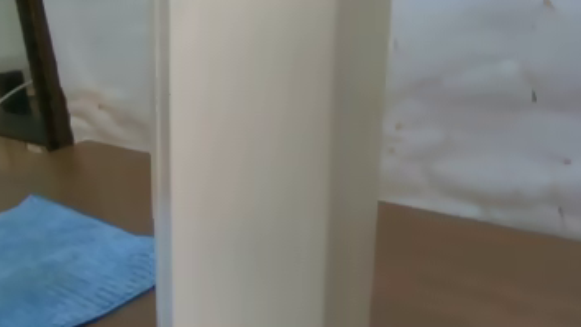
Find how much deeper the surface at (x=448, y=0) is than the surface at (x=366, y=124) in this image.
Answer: 40.9 centimetres
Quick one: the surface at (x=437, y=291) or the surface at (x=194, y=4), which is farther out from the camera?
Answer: the surface at (x=437, y=291)
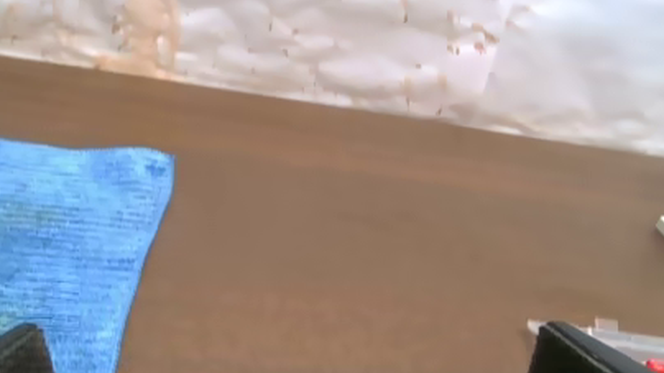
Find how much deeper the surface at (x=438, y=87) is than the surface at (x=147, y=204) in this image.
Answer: 24.6 centimetres
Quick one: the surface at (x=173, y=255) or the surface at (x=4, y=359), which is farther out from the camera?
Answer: the surface at (x=173, y=255)
